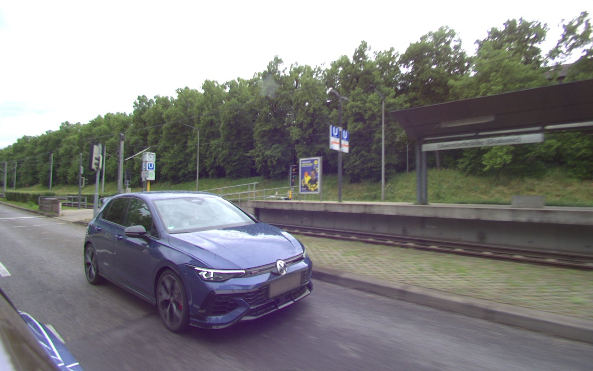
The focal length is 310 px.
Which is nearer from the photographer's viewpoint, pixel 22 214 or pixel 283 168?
pixel 22 214

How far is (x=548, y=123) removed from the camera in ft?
32.5

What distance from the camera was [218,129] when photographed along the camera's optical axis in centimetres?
4968

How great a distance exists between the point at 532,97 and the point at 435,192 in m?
20.7

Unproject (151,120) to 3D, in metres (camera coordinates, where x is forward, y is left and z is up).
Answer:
(59.70, 27.27, 12.13)

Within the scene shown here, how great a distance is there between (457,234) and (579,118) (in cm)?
496

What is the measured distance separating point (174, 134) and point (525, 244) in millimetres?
56112

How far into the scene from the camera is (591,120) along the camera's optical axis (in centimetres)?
929

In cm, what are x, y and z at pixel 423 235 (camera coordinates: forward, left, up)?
(1053, -450, -169)

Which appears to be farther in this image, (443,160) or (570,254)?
(443,160)

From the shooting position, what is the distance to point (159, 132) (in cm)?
5877

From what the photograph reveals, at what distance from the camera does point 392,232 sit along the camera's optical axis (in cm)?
1127

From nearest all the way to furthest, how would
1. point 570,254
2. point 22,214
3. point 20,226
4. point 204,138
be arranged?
point 570,254 → point 20,226 → point 22,214 → point 204,138

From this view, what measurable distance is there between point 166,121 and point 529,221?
57621 mm

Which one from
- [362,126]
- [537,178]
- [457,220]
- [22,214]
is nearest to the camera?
[457,220]

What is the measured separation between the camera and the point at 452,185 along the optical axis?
93.0 feet

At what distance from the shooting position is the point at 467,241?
9.66 meters

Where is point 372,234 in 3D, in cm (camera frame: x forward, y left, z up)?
(1145, -299, -182)

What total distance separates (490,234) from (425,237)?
190cm

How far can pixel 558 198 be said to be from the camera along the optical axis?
2320 centimetres

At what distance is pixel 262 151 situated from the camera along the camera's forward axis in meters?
42.1

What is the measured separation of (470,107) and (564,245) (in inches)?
181
